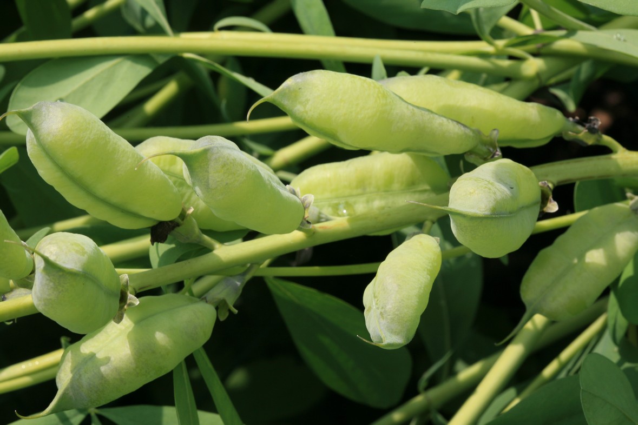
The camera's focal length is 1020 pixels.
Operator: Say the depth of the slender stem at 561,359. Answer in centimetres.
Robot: 23.6 cm
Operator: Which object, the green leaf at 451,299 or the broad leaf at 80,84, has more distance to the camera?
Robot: the green leaf
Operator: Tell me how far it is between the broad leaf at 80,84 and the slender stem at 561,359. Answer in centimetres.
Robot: 12.7 cm
